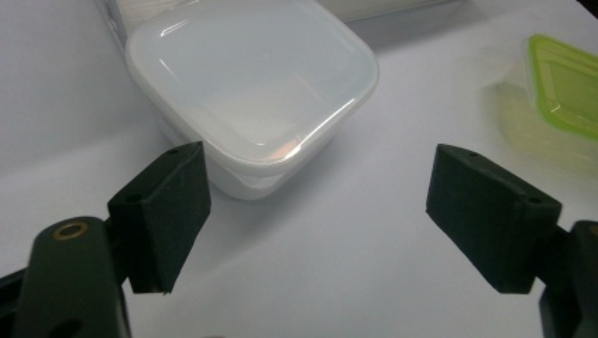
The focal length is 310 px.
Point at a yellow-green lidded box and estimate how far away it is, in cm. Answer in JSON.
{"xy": [564, 85], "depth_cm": 26.5}
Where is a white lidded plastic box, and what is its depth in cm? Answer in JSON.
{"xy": [253, 85], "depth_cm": 16.1}
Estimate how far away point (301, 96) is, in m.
0.17
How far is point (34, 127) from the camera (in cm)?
18.4
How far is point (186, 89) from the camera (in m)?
0.15
